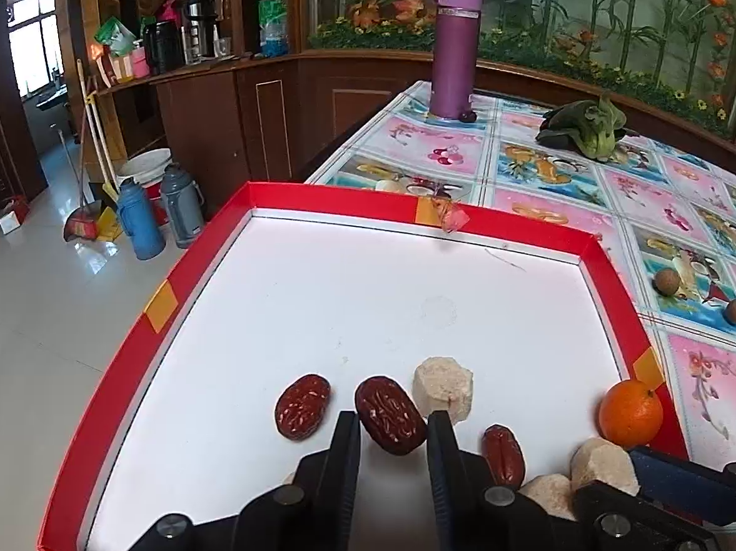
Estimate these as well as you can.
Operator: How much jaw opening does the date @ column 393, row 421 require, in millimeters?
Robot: 17 mm.
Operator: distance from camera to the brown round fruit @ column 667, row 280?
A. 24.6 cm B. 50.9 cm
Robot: A. 24.6 cm
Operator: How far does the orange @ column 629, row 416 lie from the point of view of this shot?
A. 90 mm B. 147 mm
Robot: B. 147 mm
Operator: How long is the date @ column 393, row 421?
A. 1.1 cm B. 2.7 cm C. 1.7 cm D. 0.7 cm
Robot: B. 2.7 cm
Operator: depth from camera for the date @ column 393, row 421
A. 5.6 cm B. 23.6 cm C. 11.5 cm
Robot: C. 11.5 cm
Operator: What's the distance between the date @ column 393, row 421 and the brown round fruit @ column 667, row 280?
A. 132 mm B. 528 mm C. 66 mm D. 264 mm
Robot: D. 264 mm
